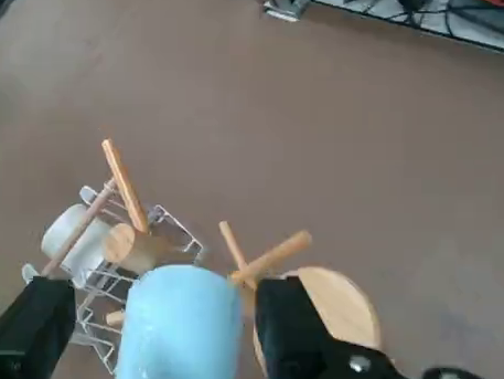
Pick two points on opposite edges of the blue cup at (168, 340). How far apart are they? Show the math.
True size ≈ 6.6 cm
Opposite edges: (121, 334), (238, 349)
Size in pixels = √((238 − 121)² + (349 − 334)²) = 118 px
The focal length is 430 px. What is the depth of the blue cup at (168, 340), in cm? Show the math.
Depth = focal length × true size / size in pixels = 430 × 6.6 / 118 = 24.1 cm
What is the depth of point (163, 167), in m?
0.77
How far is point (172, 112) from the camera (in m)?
0.82
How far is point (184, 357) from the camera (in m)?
0.21
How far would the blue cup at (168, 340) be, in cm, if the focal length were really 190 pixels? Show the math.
Depth = focal length × true size / size in pixels = 190 × 6.6 / 118 = 10.6 cm
